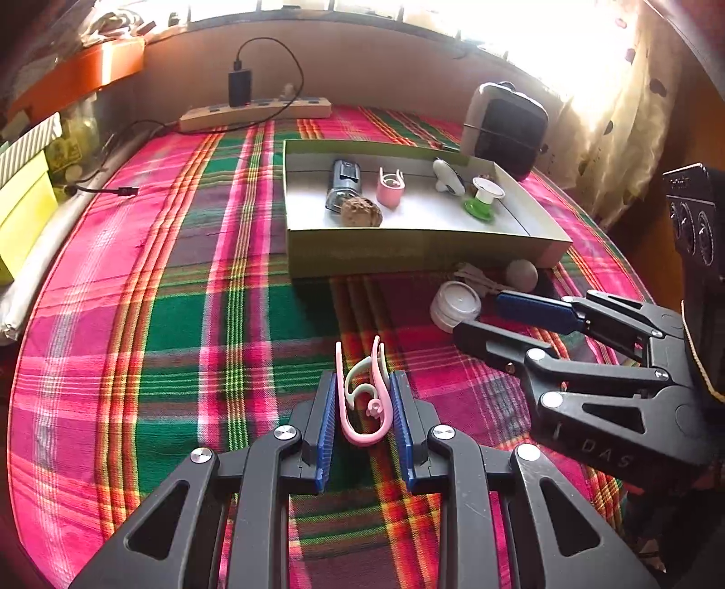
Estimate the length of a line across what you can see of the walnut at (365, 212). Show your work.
True span: about 2.7 cm
Edges: (340, 212), (380, 212)
Span in pixels = 380 - 340 = 40 px
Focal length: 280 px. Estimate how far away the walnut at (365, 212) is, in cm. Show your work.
Depth = focal length * true span / span in pixels = 280 * 2.7 / 40 = 18.9 cm
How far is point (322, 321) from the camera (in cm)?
15.1
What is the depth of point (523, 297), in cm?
14.7
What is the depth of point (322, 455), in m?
0.071
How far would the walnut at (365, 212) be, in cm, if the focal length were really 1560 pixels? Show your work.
Depth = focal length * true span / span in pixels = 1560 * 2.7 / 40 = 105.3 cm
